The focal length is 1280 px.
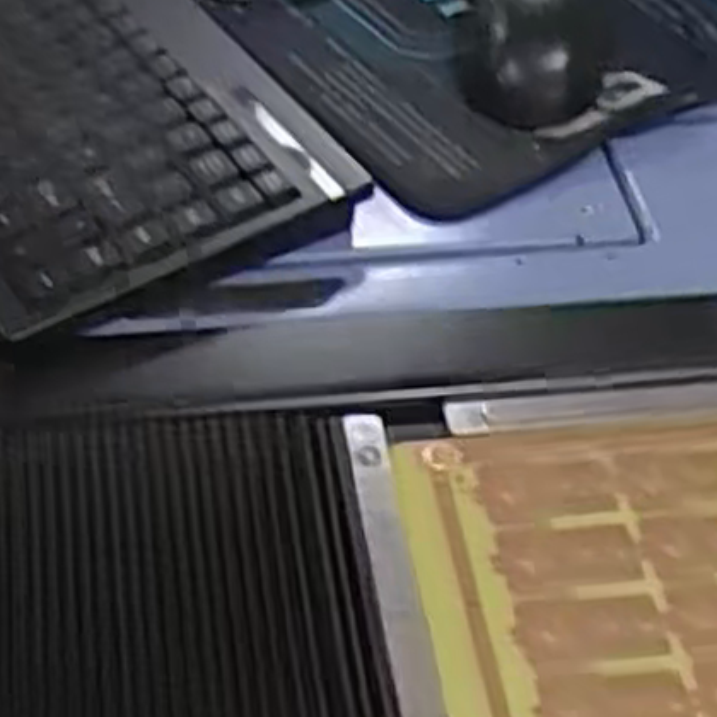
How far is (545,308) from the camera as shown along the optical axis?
47.5 centimetres

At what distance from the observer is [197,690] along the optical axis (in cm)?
36.1

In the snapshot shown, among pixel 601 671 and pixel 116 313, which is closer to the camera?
pixel 601 671

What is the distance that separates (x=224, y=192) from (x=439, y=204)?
0.093 meters

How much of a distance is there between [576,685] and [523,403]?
107 millimetres

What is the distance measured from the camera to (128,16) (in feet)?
1.720

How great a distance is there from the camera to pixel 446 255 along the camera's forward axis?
49.2 cm

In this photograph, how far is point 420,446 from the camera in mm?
423

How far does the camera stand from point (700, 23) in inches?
23.24

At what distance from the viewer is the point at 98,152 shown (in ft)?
1.545

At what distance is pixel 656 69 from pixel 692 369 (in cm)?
16.5

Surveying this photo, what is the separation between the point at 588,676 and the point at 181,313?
185mm

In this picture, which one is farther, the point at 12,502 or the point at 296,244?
the point at 296,244

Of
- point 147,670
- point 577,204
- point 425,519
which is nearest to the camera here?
point 147,670

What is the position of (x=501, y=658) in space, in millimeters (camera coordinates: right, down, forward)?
(42, 88, 375)

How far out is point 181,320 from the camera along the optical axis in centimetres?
44.8

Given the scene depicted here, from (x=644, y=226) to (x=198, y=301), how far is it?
17.6 cm

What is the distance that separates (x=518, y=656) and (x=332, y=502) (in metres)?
0.075

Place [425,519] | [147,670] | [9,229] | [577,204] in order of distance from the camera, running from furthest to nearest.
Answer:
[577,204] > [9,229] > [425,519] > [147,670]

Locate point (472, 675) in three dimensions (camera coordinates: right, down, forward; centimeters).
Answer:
(3.3, 9.2, 37.0)

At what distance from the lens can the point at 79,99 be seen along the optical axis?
1.612ft

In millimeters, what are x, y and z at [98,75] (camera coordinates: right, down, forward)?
(-102, -110, 501)

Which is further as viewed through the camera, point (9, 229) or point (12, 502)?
point (9, 229)
